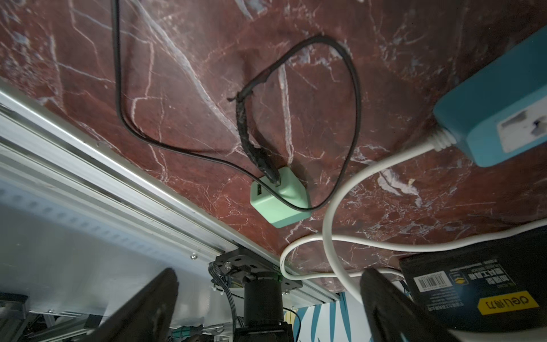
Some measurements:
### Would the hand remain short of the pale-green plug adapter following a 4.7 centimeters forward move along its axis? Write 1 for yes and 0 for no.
1

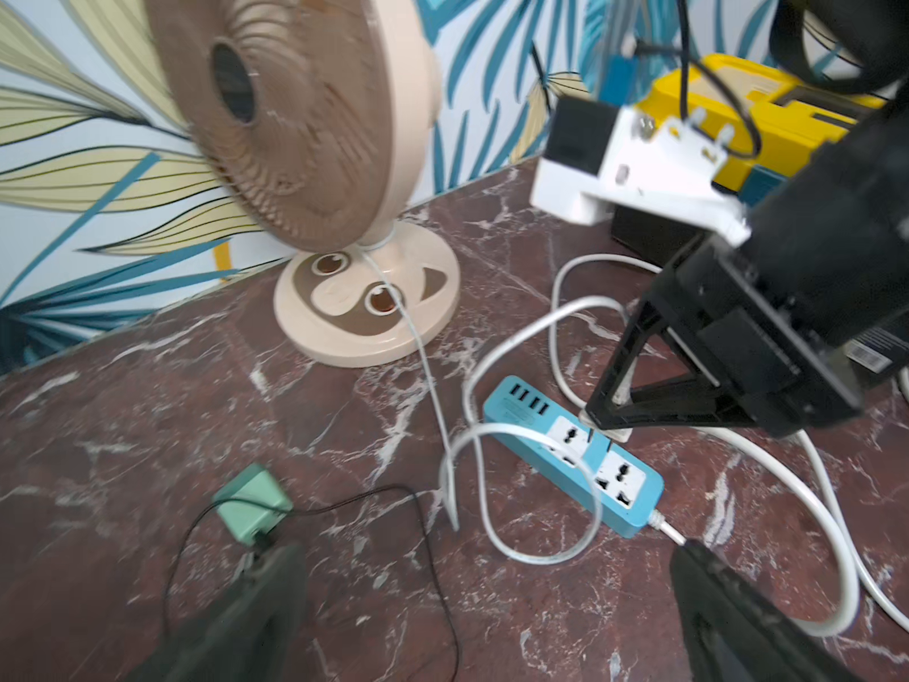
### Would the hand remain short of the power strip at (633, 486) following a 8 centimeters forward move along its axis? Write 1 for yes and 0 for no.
1

